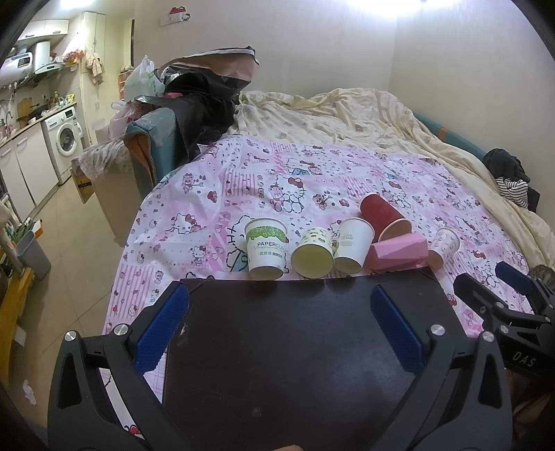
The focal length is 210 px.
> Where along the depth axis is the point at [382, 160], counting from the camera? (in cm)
79.7 cm
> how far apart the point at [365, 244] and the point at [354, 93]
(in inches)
55.9 in
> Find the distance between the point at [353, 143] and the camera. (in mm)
940 mm
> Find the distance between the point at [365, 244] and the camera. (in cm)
35.1 cm
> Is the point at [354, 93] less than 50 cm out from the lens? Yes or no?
No
